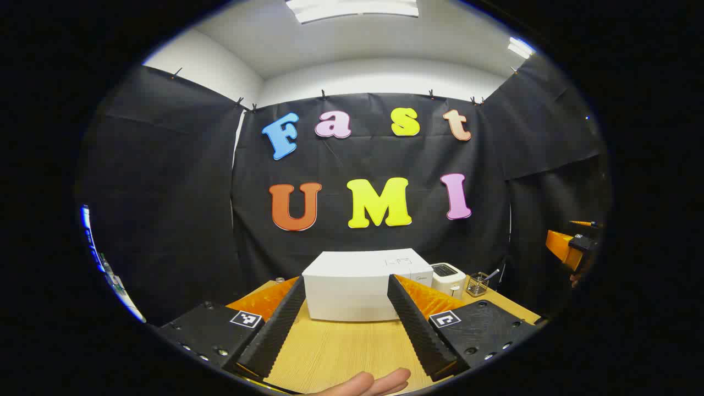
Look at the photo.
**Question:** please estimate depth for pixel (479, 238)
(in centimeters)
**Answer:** Pixel (479, 238) sits about 81 cm away.

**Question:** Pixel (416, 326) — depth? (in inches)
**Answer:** About 3 in from the camera.

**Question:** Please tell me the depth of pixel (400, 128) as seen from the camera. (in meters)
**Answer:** That's 0.97 m.

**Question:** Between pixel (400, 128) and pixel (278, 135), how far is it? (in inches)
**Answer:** ~30 in

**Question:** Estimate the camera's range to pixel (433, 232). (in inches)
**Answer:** About 34 in from the camera.

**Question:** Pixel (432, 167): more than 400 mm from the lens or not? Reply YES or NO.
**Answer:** YES

